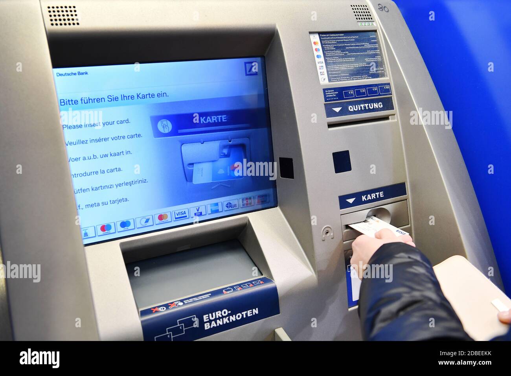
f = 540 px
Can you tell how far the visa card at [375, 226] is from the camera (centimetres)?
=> Approximately 66.0 centimetres.
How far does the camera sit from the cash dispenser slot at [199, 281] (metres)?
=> The cash dispenser slot at [199, 281] sits about 0.623 metres away.
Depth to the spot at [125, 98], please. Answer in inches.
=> The depth is 24.0 inches.
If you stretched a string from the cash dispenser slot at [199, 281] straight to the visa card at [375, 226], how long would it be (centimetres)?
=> About 22.2 centimetres, straight-line.
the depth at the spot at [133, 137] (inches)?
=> The depth is 24.2 inches.
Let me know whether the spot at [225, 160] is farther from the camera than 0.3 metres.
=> Yes
